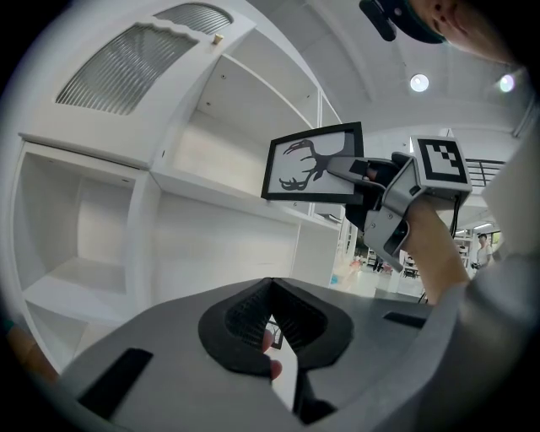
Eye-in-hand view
Say which is more distant from the camera: the spot at (237, 276) or the spot at (359, 114).
the spot at (359, 114)

depth from camera for the spot at (164, 244)
32.5 cm

Out of the spot at (321, 139) and the spot at (210, 297), which one is the farther away?
the spot at (321, 139)

The spot at (213, 229) is how far from the camera?
43.0 cm

Estimate the camera's range to the spot at (364, 126).
344.5 cm

